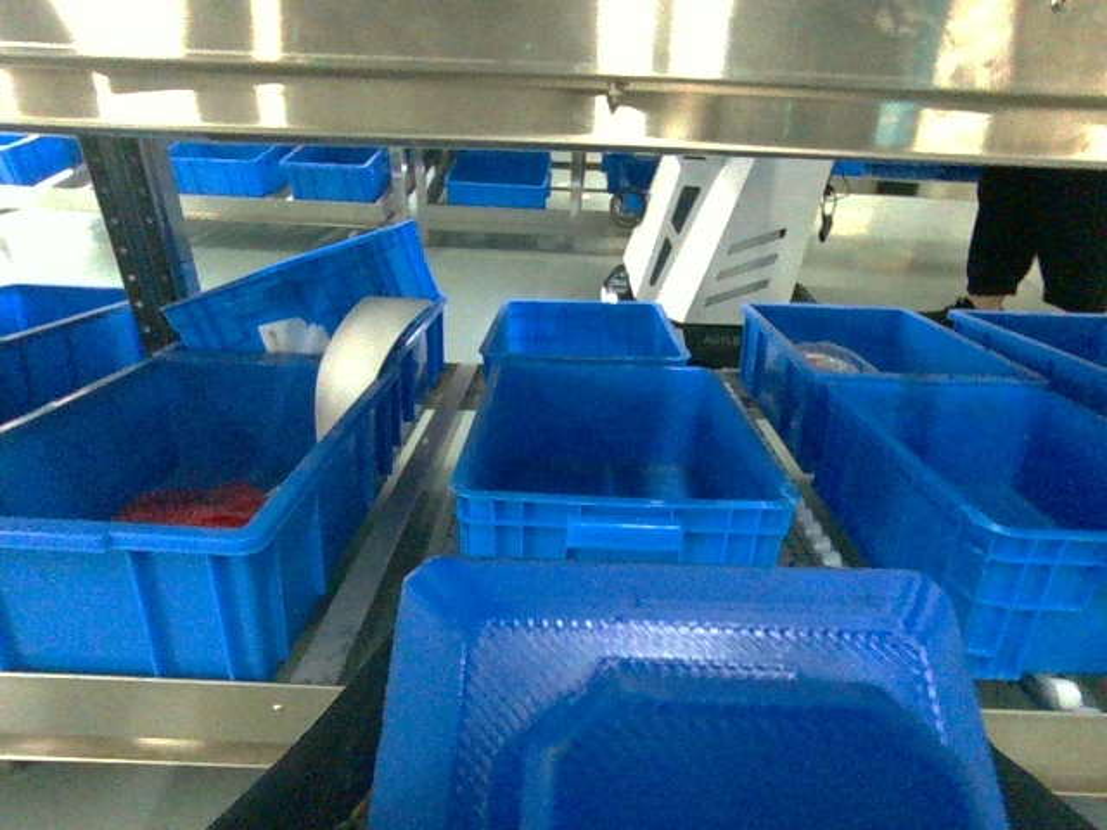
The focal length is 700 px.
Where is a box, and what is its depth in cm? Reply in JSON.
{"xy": [647, 457], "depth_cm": 105.5}
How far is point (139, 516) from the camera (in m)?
0.823
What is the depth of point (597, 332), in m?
1.441
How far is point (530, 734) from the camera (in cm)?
7.6
